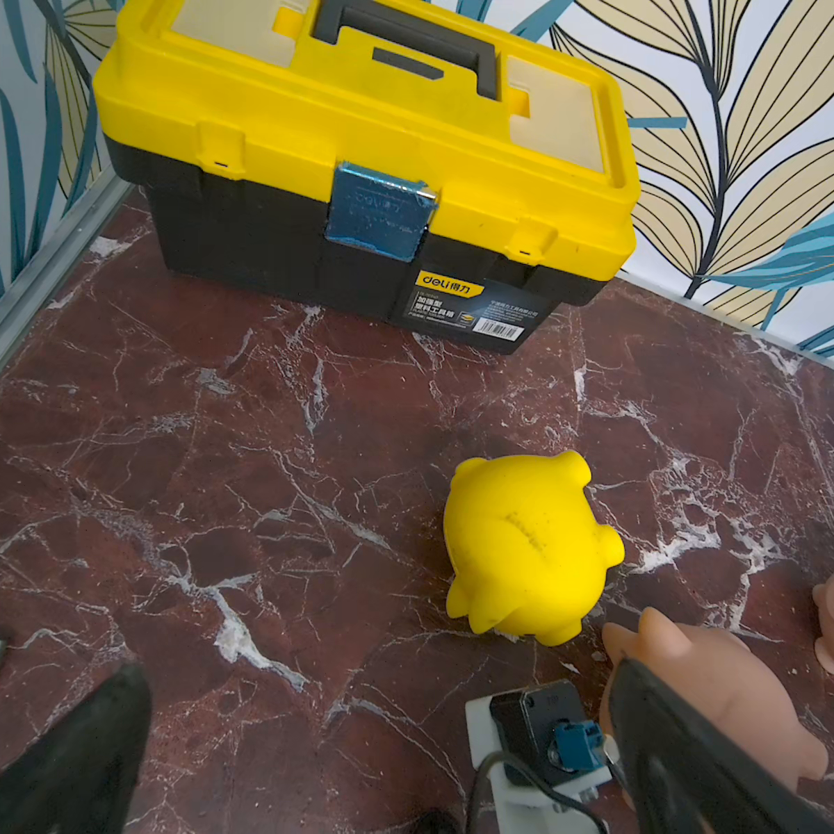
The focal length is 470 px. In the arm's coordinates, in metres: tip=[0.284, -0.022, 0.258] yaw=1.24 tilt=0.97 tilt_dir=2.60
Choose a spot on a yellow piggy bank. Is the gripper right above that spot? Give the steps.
Yellow piggy bank: at (529, 545)
Spot straight below the gripper: (269, 673)
Error right in the picture: about 0.140 m
Error up in the picture: about 0.064 m
Picture right, in the arm's axes = (cos(yaw), sin(yaw)) = (cos(1.24), sin(1.24)) = (0.325, 0.946)
Picture up, in the arm's axes = (-sin(yaw), cos(yaw)) = (-0.946, 0.325)
Move = error right * picture right + error up * picture up = 0.140 * (0.325, 0.946) + 0.064 * (-0.946, 0.325) = (-0.015, 0.153) m
Goal = tip + move = (0.284, -0.022) + (-0.015, 0.153) = (0.269, 0.131) m
Length of the move = sqrt((-0.015)^2 + 0.153^2) = 0.154 m
Lined up (within 0.02 m)? 0.154 >= 0.02, so no
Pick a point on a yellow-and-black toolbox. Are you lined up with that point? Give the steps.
Yellow-and-black toolbox: at (377, 160)
Spot straight below the gripper: (269, 673)
Error right in the picture: about 0.024 m
Error up in the picture: about 0.263 m
Picture right, in the arm's axes = (cos(yaw), sin(yaw)) = (cos(1.24), sin(1.24)) = (0.325, 0.946)
Picture up, in the arm's axes = (-sin(yaw), cos(yaw)) = (-0.946, 0.325)
Move = error right * picture right + error up * picture up = 0.024 * (0.325, 0.946) + 0.263 * (-0.946, 0.325) = (-0.241, 0.108) m
Goal = tip + move = (0.284, -0.022) + (-0.241, 0.108) = (0.043, 0.086) m
Length of the move = sqrt((-0.241)^2 + 0.108^2) = 0.264 m
Lined up (within 0.02 m)? 0.264 >= 0.02, so no
